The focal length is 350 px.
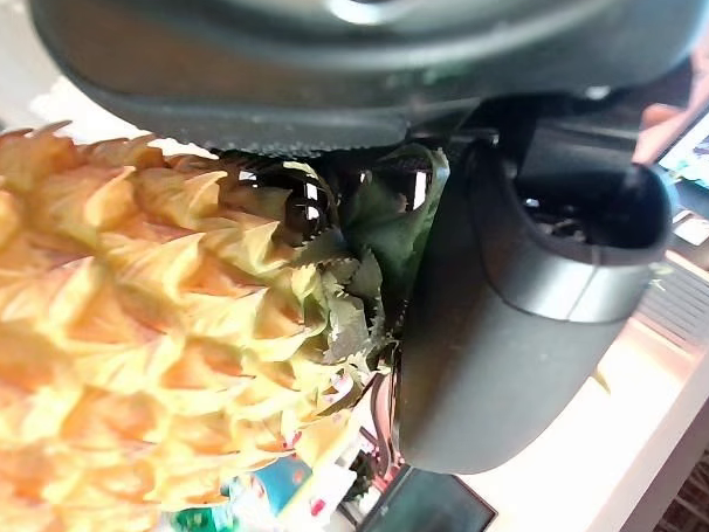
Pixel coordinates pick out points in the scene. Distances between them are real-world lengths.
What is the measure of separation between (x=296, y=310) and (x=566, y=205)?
0.193 ft

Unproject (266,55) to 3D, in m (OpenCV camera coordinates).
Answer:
(-0.011, -0.026, 0.044)

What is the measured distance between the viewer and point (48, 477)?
0.239 feet

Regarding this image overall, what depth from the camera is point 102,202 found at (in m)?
0.075

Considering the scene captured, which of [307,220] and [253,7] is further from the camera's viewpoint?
[307,220]

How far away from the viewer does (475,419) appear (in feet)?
0.227

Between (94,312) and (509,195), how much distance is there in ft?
0.259

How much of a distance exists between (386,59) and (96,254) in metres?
0.067

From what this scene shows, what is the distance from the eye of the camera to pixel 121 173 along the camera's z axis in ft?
0.261

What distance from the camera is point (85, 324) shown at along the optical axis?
71 millimetres

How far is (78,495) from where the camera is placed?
7.6 cm

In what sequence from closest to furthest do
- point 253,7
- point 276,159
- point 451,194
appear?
point 253,7 < point 451,194 < point 276,159

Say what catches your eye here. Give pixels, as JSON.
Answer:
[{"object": "fruit", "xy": [115, 330]}]

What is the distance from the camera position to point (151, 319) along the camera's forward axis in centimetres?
7.4

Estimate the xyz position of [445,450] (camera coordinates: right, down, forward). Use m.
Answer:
(0.020, 0.042, 0.078)

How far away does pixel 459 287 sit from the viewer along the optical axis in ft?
0.190

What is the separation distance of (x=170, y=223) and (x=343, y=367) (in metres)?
0.054

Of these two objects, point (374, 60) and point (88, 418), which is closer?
point (374, 60)
